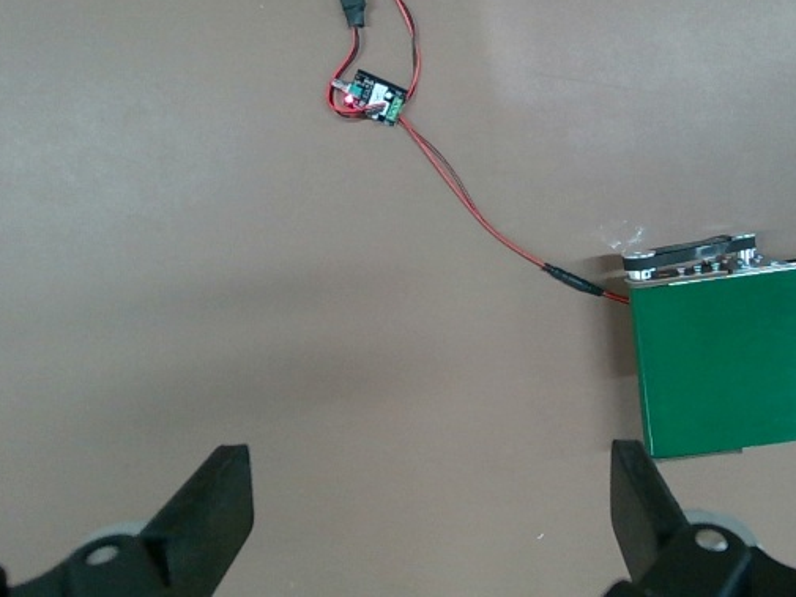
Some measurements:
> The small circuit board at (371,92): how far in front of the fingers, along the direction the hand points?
39.2 cm.
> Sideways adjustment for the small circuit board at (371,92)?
Looks like 8.1 cm left.
